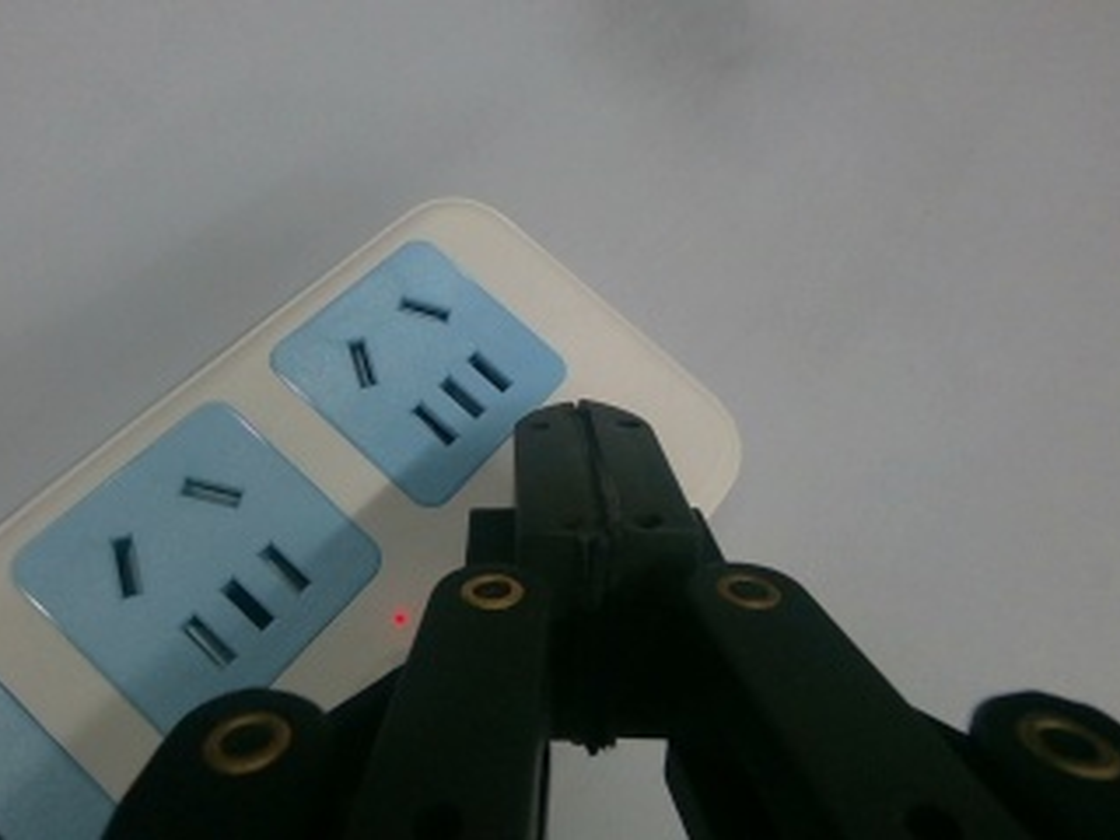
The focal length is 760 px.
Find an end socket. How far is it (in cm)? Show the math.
Pixel: (418, 369)
Endpoints: (343, 292), (499, 442)
Apparent size = √((499 - 343)² + (442 - 292)²) = 216 px
True size ≈ 3.4 cm
Distance = focal length × true size / apparent size = 760 × 3.4 / 216 = 12.0 cm
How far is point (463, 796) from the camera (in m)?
0.05
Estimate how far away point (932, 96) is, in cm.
21.7
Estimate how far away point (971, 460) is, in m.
0.17
